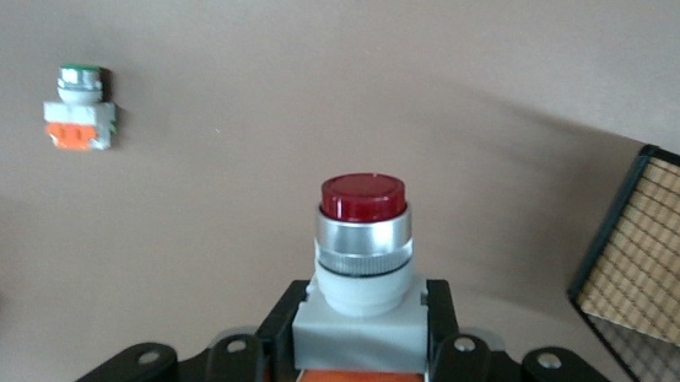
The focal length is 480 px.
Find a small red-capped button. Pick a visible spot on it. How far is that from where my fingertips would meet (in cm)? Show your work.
Where the fingertips would meet: pixel (366, 322), depth: about 16.4 cm
Small red-capped button: pixel (366, 198), depth: about 13.4 cm
Ahead = object depth - fingertip depth = 13.4 - 16.4 = -3.0 cm
Right of the fingertips: about 0.2 cm
Down from the fingertips: about -4.7 cm
Total distance = sqrt(ahead^2 + right^2 + down^2) = sqrt((-3.0)^2 + 0.2^2 + (-4.7)^2) = 5.6 cm
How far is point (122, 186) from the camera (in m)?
0.395
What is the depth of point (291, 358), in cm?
13.3
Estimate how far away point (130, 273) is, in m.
0.412
